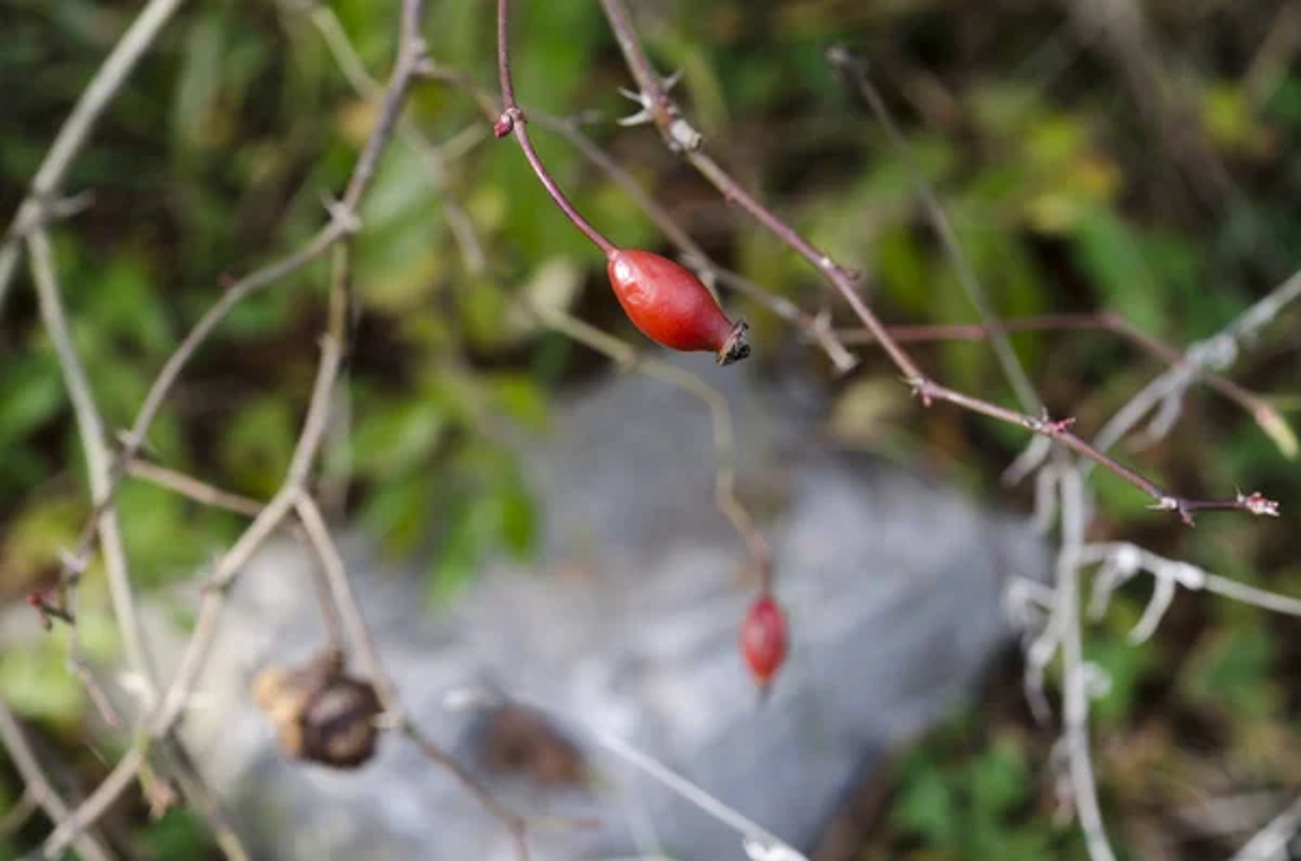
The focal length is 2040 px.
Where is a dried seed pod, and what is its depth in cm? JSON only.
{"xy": [321, 712], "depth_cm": 31.9}
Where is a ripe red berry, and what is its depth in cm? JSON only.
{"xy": [673, 306], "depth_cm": 23.6}
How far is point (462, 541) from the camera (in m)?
0.444
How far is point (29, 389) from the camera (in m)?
0.443
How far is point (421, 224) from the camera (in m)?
0.438
